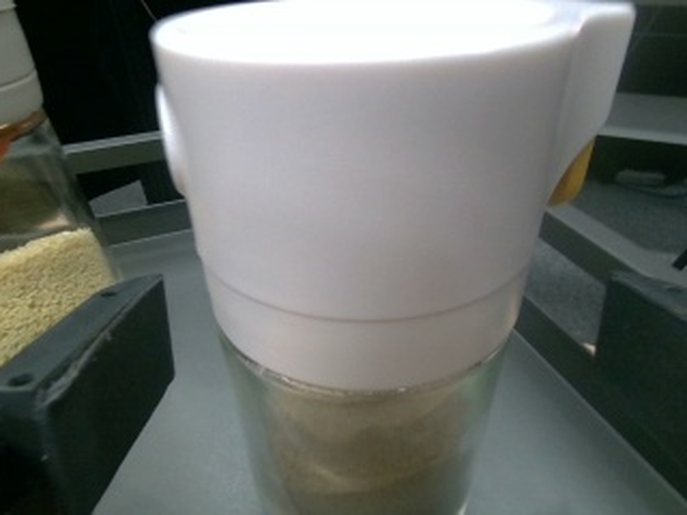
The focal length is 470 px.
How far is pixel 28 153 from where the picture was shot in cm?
14.0

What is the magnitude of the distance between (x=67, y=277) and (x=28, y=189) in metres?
0.03

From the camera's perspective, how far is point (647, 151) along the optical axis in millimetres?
2154

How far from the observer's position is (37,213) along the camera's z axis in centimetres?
14.6

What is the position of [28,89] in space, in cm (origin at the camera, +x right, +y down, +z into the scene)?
(-9.3, -5.0, 13.6)

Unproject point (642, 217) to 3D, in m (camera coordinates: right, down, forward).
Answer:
(1.282, -0.170, 1.999)

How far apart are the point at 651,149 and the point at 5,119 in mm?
2557

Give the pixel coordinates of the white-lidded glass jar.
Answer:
(368, 280)

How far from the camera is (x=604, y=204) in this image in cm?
209.8

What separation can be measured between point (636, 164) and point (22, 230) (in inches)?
101.39

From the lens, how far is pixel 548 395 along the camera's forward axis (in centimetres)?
19.8

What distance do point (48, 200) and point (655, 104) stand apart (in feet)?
7.45

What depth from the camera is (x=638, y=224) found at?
195.6cm

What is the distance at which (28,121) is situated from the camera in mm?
138

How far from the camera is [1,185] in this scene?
0.443ft
